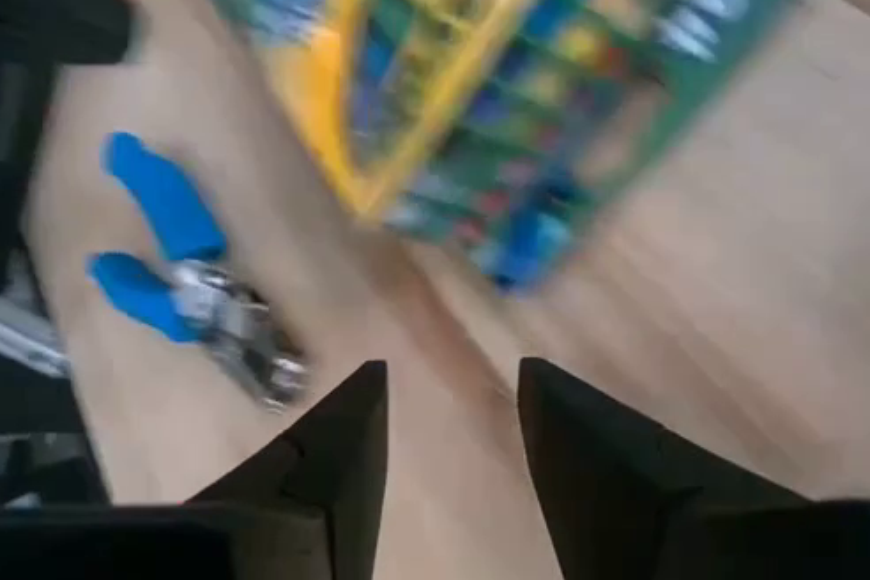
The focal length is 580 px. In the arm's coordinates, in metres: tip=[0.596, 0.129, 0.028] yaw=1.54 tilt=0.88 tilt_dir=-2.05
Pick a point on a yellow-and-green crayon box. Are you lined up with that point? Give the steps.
Yellow-and-green crayon box: at (511, 94)
Where the gripper would land, going straight down: (524, 369)
Offset right in the picture ≈ 0.012 m (measured parallel to the ground, though from here the point appears left of the landing spot)
Offset up in the picture ≈ 0.051 m
Picture right, in the arm's axes = (cos(yaw), sin(yaw)) = (cos(1.54), sin(1.54)) = (0.031, 1.000)
Picture up, in the arm's axes = (-sin(yaw), cos(yaw)) = (-1.000, 0.031)
Move = offset right × picture right + offset up × picture up = 0.012 × (0.031, 1.000) + 0.051 × (-1.000, 0.031) = (-0.051, 0.014) m
Goal = tip + move = (0.596, 0.129) + (-0.051, 0.014) = (0.545, 0.143) m
Length of the move = √((-0.051)² + 0.014²) = 0.053 m
Lined up (within 0.02 m)? 0.053 ≥ 0.02, so no
